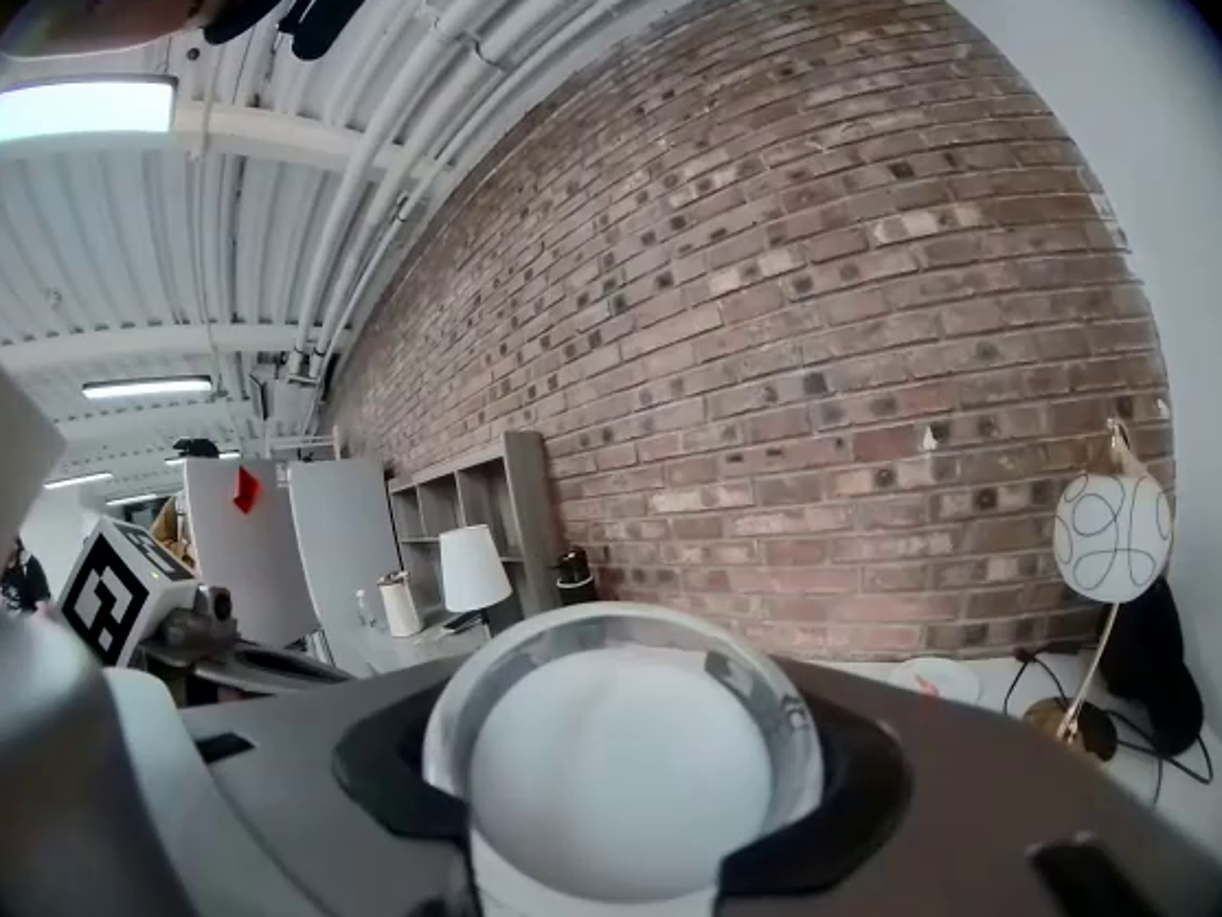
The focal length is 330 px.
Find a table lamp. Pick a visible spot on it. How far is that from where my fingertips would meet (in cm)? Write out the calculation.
Where the fingertips would meet: at (589, 648), depth: about 10.7 cm
Table lamp: at (474, 575), depth: about 69.2 cm
Forward = object depth - fingertip depth = 69.2 - 10.7 = 58.5 cm
Right of the fingertips: about -29.1 cm
Down from the fingertips: about 13.2 cm
Distance = sqrt(forward^2 + right^2 + down^2) = sqrt(58.5^2 + (-29.1)^2 + 13.2^2) = 66.7 cm
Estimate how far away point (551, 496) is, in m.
0.925
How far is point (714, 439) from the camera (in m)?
0.631
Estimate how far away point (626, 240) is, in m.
0.673
